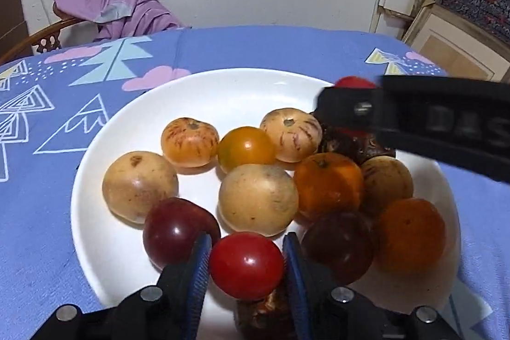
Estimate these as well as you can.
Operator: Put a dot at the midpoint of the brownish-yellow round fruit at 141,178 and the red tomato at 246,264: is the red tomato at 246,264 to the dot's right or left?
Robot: Right.
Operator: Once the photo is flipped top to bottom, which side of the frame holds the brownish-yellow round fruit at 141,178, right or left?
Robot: Left.
